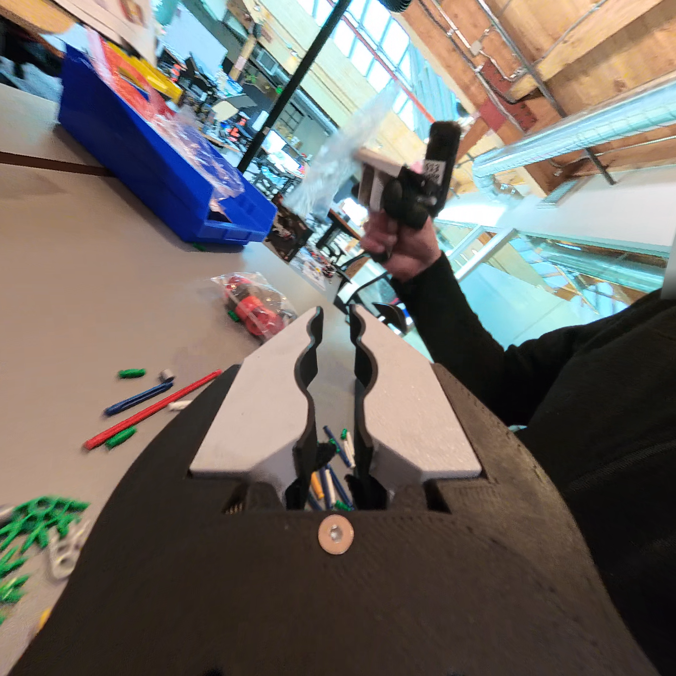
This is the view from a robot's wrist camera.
What's the camera's distance to point (29, 185), in millimeters? Digits only.
Answer: 301
Along the viewing direction, how far away is point (543, 353), in millimeters? Digits only.
Answer: 419
Can you tell me whether point (32, 624) or point (355, 258) is closer to the camera?
Answer: point (32, 624)
Compute the depth of point (563, 274) in camera coordinates. Report lengths in millimeters. Digits only.
Answer: 3535
Need depth of point (664, 483) from the camera. Report lengths in millimeters. Digits only.
Answer: 194
